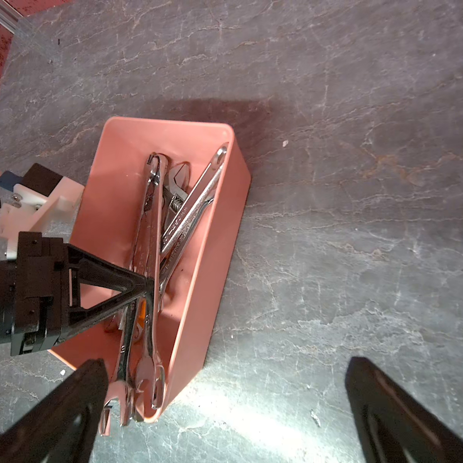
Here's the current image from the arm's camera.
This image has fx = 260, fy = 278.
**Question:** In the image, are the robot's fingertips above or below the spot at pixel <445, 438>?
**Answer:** above

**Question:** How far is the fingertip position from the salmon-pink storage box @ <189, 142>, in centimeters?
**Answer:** ~22.6 cm

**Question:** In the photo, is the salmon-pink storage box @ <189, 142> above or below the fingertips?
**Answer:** above

